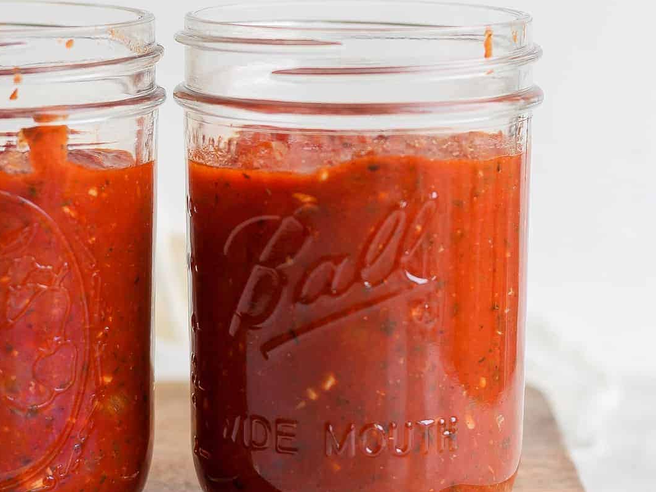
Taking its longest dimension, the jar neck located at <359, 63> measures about 8.0 centimeters.
